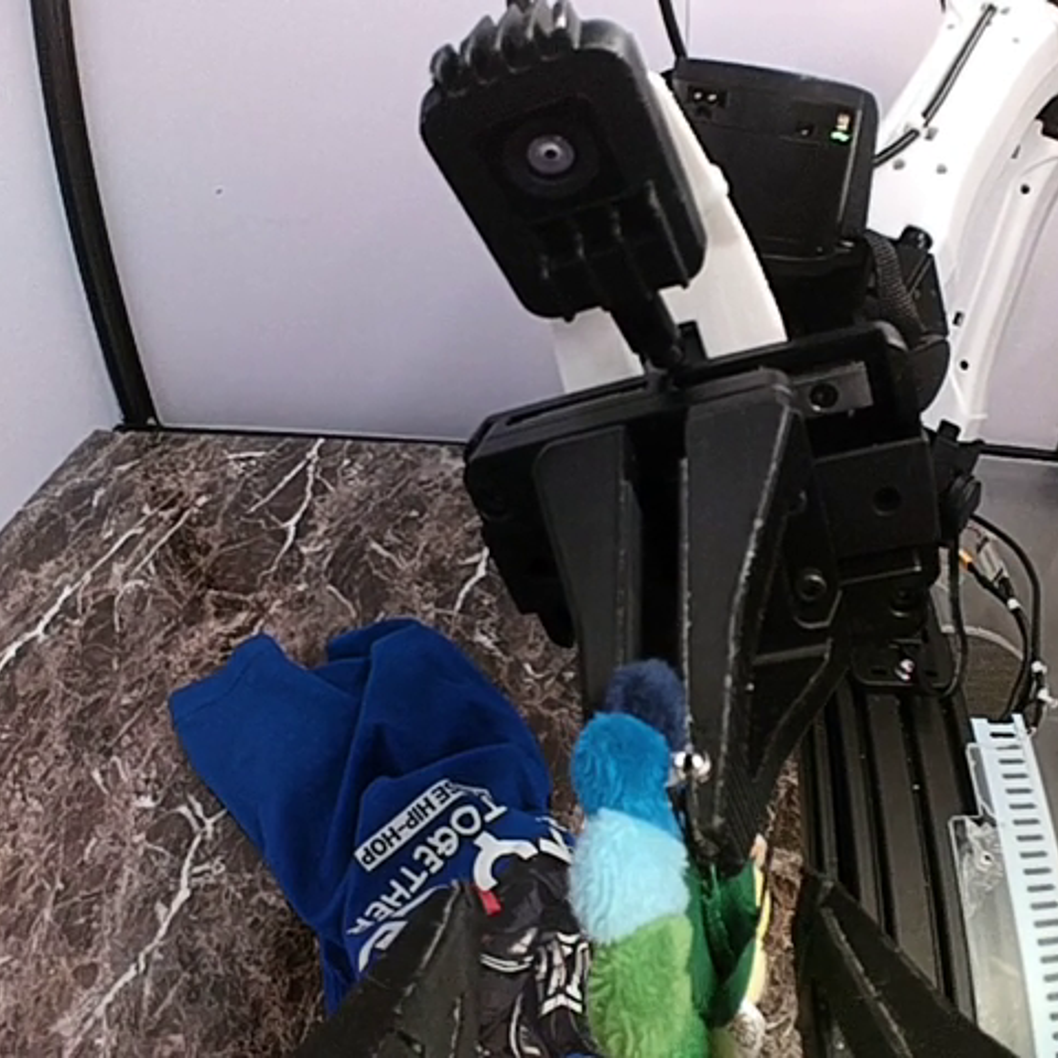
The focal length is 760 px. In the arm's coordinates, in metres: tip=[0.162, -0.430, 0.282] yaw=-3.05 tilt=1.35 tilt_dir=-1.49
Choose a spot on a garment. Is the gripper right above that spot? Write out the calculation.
Garment: pixel (382, 776)
Spot straight below the gripper: (622, 925)
Error right in the picture ~ -0.114 m
Error up in the picture ~ 0.166 m
Picture right, in the arm's axes = (cos(yaw), sin(yaw)) = (cos(-3.05), sin(-3.05)) = (-0.996, -0.091)
Picture up, in the arm's axes = (-sin(yaw), cos(yaw)) = (0.091, -0.996)
Move = error right * picture right + error up * picture up = -0.114 * (-0.996, -0.091) + 0.166 * (0.091, -0.996) = (0.129, -0.155) m
New position = tip + move = (0.162, -0.430) + (0.129, -0.155) = (0.291, -0.585) m
Distance to move = sqrt(0.129**2 + (-0.155)**2) = 0.202 m
Lined up (within 0.02 m)? 0.202 >= 0.02, so no
